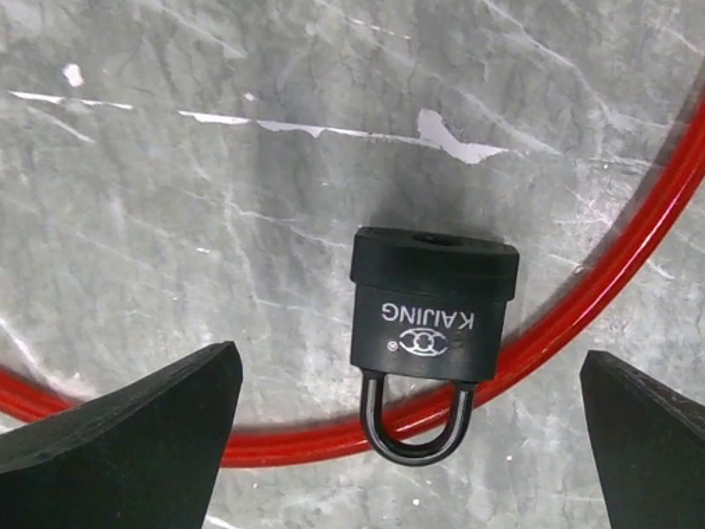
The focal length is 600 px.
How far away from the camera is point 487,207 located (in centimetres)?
21.9

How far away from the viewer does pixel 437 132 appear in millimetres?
215

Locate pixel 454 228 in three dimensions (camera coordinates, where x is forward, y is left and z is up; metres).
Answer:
(0.222, -0.039, 0.013)

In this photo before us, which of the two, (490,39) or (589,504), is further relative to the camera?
(589,504)

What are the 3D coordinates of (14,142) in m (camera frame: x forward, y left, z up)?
(0.233, 0.119, 0.043)

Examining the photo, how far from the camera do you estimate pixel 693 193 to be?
0.685 ft

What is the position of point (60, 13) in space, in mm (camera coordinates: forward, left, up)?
(221, 97, 85)

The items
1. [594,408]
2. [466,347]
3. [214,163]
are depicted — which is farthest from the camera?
[214,163]

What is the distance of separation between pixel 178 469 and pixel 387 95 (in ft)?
0.47

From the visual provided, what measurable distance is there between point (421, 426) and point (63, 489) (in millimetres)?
165

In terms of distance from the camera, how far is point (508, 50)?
205mm

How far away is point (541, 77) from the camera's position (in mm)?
206

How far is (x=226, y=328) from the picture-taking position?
242mm

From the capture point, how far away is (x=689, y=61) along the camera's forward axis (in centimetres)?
19.8

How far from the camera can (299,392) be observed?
9.65 inches

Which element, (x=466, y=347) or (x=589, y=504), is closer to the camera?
(x=466, y=347)

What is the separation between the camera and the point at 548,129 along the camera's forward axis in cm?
21.0

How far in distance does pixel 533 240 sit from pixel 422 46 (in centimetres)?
8.0

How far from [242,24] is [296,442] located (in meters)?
0.16

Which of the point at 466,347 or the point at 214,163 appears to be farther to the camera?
the point at 214,163

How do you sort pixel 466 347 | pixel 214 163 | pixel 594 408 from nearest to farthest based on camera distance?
pixel 594 408
pixel 466 347
pixel 214 163

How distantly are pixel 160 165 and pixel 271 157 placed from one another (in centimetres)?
4.0

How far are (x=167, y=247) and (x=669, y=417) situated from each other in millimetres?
191
